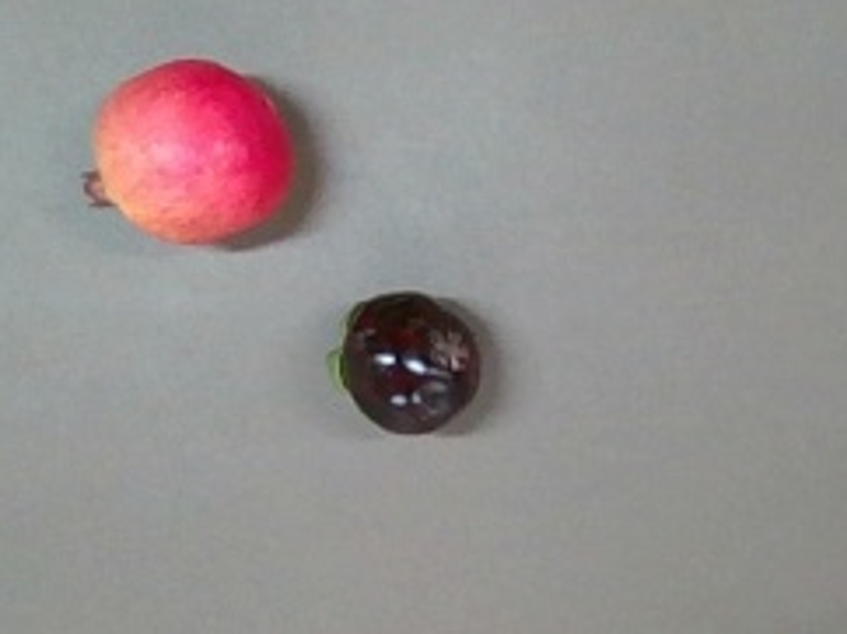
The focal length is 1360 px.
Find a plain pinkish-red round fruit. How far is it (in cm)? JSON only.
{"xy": [190, 138], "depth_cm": 54.2}
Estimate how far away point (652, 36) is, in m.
0.59
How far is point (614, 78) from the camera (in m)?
0.59
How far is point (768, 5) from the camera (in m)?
0.59
